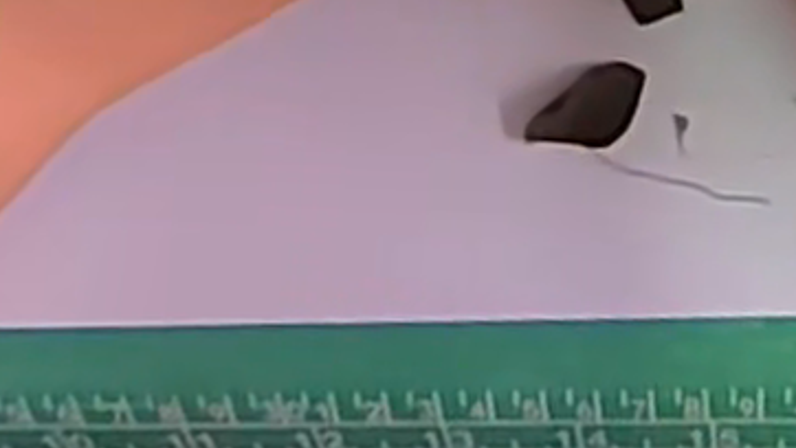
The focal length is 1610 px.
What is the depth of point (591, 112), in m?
0.279
